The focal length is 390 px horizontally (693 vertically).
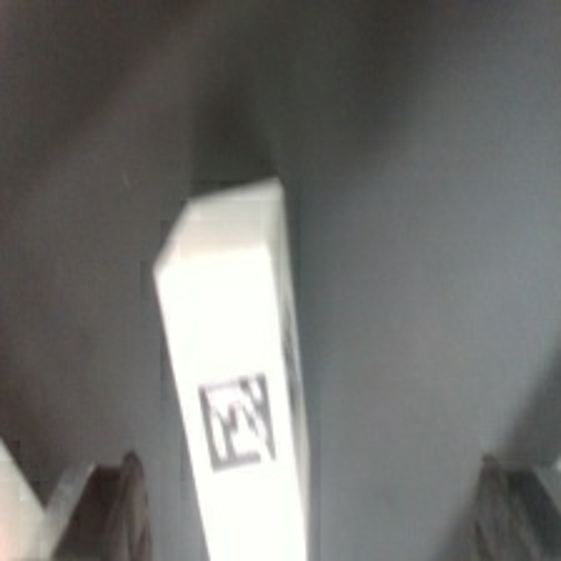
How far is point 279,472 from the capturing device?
115 millimetres

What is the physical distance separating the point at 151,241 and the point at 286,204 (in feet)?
0.149

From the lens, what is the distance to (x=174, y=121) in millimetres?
120

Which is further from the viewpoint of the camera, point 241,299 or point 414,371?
point 414,371

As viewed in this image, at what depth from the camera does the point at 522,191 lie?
0.119m

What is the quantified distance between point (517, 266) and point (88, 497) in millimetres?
123

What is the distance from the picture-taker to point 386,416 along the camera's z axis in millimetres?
142

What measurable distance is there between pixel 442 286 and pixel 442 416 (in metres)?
0.029

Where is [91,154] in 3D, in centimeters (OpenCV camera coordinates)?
(-6.0, -2.1, 12.4)

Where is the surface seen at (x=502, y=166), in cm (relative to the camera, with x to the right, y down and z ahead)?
(6.4, -1.8, 11.7)

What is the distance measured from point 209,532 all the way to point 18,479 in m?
0.092

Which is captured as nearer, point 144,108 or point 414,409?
point 144,108

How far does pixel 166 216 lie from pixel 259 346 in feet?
0.145

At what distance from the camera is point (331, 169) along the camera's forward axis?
0.395ft

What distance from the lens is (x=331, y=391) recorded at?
0.140 meters

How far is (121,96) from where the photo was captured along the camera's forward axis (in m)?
0.119

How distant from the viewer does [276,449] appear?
0.113m

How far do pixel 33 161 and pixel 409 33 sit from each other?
0.116 m

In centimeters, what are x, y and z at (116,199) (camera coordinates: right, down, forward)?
(-5.4, -1.4, 12.7)

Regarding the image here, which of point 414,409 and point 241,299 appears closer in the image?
point 241,299

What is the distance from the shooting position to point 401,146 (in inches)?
4.62
